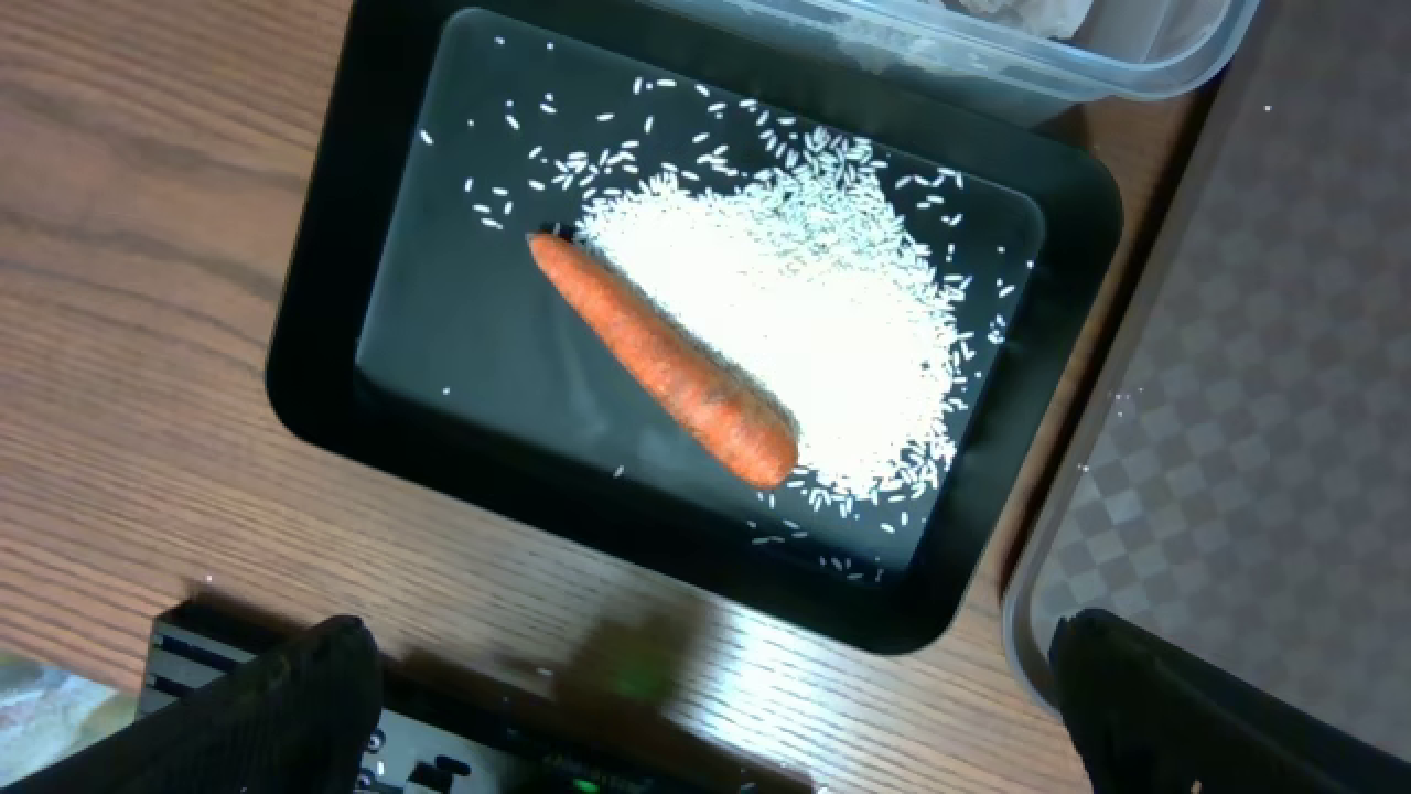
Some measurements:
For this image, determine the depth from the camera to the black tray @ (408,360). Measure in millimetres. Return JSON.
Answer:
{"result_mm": 301}
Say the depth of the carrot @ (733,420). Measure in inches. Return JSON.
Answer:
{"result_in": 11}
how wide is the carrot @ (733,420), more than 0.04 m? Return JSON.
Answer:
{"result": false}
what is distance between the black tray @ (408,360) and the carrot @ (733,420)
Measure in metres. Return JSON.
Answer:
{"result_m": 0.14}
